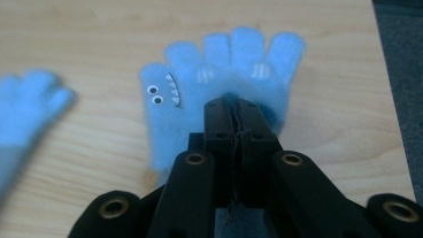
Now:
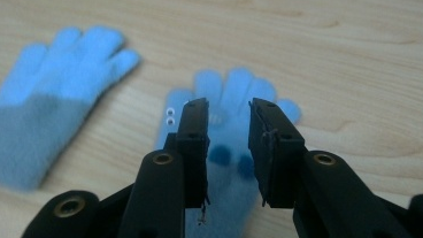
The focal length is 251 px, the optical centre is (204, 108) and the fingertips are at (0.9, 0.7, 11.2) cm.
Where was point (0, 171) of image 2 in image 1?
out of view
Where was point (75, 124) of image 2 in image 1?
[12, 168]
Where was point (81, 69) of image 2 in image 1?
[17, 114]
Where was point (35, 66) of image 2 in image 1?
out of view
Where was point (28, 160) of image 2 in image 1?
out of view
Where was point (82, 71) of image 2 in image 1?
[17, 116]
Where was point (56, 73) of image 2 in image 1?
out of view
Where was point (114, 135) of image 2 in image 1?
[54, 171]
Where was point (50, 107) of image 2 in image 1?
out of view
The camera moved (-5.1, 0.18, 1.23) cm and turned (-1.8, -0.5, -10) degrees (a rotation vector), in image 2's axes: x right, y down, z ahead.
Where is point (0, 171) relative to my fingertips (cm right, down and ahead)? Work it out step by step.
Match in image 1: out of view, so can't triangulate
Depth ≈ 13.8 cm
Right of the camera = (x − centre x) × depth / focal length = (0 − 204) × 13.8 / 251 = -11.2 cm
Down from the camera = (y − centre y) × depth / focal length = (171 − 108) × 13.8 / 251 = 3.5 cm
From the fingertips = (right, down, depth) − fingertips = (-11.2, 3.5, 13.8) − (0.9, 0.7, 11.2) = (-12.1, 2.8, 2.6) cm
Between the fingers? no
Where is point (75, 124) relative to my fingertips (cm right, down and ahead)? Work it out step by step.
Match in image 1: (12, 168)
Lens distortion: small
Without the rotation = (12, 168) rotated by (1.8, 0.5, 10) degrees = (10, 126)
Disparity in x = 10 − 75 = -65 px
Pixels from centre = 10 − 204 = -194 px
Depth = (focal length × move right − pixels from centre × move ahead) / disparity = (251 × (-5.1) − (-194) × 1.23) / (-65) = (-1280.1 − (-238.62)) / (-65) = -1041.48 / (-65) = 16.0 cm
Right of the camera = (x − centre x) × depth / focal length = (75 − 204) × 16.0 / 251 = -8.2 cm
Down from the camera = (y − centre y) × depth / focal length = (124 − 108) × 16.0 / 251 = 1.0 cm
From the fingertips = (right, down, depth) − fingertips = (-8.2, 1.0, 16.0) − (0.9, 0.7, 11.2) = (-9.1, 0.3, 4.8) cm
Between the fingers? no
